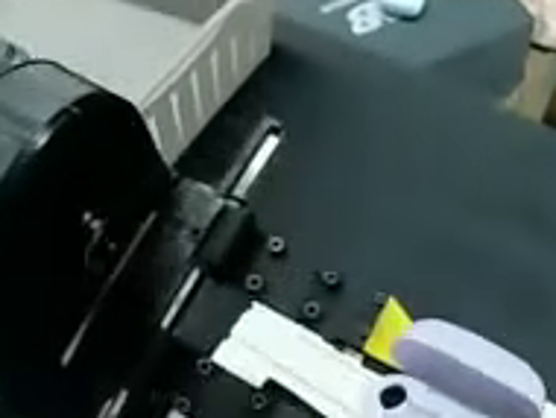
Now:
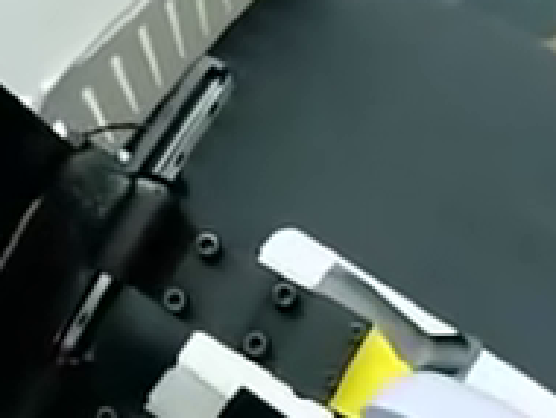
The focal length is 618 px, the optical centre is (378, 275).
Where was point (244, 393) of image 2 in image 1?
[271, 383]
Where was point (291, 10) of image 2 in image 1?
[287, 78]
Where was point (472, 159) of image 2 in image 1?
[441, 201]
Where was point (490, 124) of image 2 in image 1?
[455, 172]
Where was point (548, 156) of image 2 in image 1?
[503, 197]
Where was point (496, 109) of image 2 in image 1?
[459, 160]
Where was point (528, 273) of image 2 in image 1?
[490, 290]
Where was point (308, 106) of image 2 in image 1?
[306, 160]
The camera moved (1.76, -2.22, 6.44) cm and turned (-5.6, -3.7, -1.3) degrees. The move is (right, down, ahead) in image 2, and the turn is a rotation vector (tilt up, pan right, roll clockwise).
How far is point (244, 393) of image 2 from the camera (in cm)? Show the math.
Match in image 1: (271, 383)
Lens distortion: small
Without the rotation = (271, 383) rotated by (5.6, 3.7, 1.3) degrees = (311, 319)
Disparity in y = 319 - 393 = -74 px
Pixels from centre = 319 - 275 = 44 px
Depth = (focal length * move down - pixels from centre * move ahead) / disparity = (618 * (-2.22) - 44 * 6.44) / (-74) = (-1371.96 - 283.36) / (-74) = -1655.32 / (-74) = 22.4 cm
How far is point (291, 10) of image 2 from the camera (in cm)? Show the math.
Match in image 1: (287, 78)
Lens distortion: too large to triangulate
Depth by eye ~ 33.6 cm
